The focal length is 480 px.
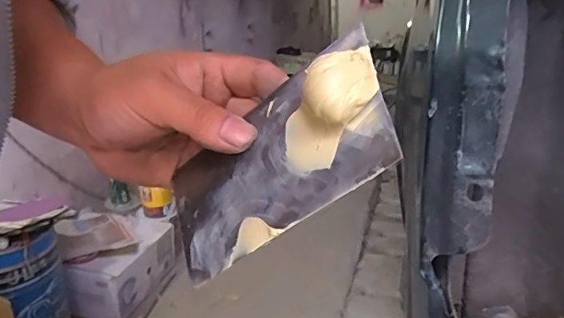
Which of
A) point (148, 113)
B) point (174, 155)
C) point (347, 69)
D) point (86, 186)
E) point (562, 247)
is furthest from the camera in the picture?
point (86, 186)

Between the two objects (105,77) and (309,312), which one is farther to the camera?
(309,312)

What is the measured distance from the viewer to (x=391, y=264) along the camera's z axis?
1.753 meters

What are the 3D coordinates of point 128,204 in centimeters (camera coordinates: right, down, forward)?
(-59.2, 17.4, 184.5)

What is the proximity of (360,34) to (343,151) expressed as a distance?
0.059 meters

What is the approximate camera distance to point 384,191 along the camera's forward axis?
8.183 feet

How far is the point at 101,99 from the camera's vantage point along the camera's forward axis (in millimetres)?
246

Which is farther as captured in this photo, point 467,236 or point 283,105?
point 467,236

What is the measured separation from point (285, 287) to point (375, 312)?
0.960 ft

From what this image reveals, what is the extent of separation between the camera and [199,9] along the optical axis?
249.7 cm

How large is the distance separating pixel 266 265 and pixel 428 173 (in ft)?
4.558

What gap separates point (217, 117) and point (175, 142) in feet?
0.144

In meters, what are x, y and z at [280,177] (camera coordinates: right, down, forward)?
(-0.001, 0.009, 0.230)

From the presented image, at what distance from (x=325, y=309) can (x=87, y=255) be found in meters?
0.736

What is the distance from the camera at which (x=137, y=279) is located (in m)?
1.488

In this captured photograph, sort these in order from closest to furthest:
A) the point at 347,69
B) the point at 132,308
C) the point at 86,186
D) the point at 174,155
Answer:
the point at 347,69, the point at 174,155, the point at 132,308, the point at 86,186

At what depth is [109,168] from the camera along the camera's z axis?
281 mm

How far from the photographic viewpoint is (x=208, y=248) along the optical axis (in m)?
0.246

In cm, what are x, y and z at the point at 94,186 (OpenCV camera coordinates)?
(-70.0, 10.3, 179.1)

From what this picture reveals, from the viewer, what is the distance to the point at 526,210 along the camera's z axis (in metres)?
0.354

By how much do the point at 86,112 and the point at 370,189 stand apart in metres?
2.266

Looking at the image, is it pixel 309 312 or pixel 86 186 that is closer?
pixel 309 312

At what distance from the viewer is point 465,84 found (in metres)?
0.271
